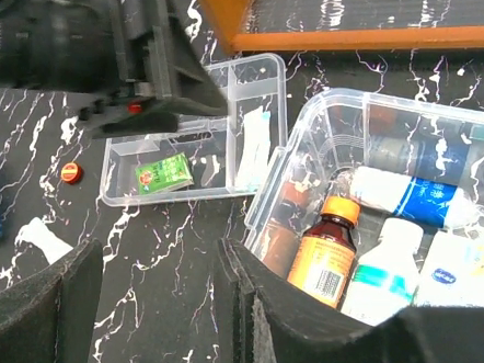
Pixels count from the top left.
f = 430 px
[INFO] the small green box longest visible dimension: 5.8 centimetres
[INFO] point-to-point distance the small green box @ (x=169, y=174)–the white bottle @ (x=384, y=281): 22.6 centimetres
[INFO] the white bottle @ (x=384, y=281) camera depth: 31.4 centimetres
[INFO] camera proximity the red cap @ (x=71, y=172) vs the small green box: the small green box
